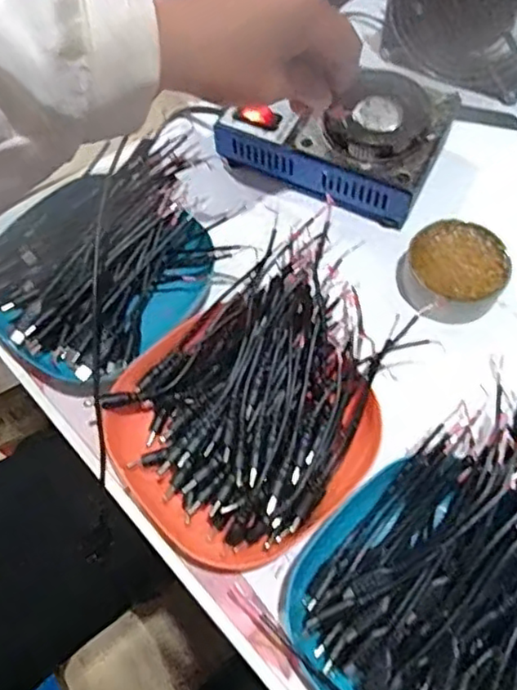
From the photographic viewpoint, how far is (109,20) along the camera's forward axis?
305 millimetres

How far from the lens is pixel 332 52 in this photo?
0.344 metres

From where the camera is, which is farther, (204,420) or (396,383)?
(396,383)

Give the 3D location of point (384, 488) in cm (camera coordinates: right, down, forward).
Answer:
(6.8, 7.7, 35.1)

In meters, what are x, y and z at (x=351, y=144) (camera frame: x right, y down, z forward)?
(0.063, -0.136, 0.427)

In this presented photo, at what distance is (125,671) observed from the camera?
31.37 inches

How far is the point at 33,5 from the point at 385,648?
34.5cm

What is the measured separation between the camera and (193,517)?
1.180 ft

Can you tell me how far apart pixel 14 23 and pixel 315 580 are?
0.310m

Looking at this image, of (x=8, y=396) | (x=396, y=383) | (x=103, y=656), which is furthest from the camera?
(x=103, y=656)

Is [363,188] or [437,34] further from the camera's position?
[437,34]

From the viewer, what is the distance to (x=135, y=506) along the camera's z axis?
373 millimetres

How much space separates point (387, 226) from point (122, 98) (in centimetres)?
21.0

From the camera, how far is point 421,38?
0.501m

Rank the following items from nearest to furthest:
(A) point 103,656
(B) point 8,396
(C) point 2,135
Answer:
1. (C) point 2,135
2. (B) point 8,396
3. (A) point 103,656

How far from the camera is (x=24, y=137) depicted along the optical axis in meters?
0.321

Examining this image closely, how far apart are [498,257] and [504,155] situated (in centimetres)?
11.6

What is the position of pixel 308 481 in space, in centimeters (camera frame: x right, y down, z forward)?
(2.7, 7.3, 34.9)

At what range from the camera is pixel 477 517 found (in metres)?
0.323

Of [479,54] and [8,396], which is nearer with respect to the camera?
[479,54]

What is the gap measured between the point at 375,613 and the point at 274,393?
12.3cm

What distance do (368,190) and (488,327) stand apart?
4.72 inches

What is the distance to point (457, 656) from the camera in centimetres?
31.3
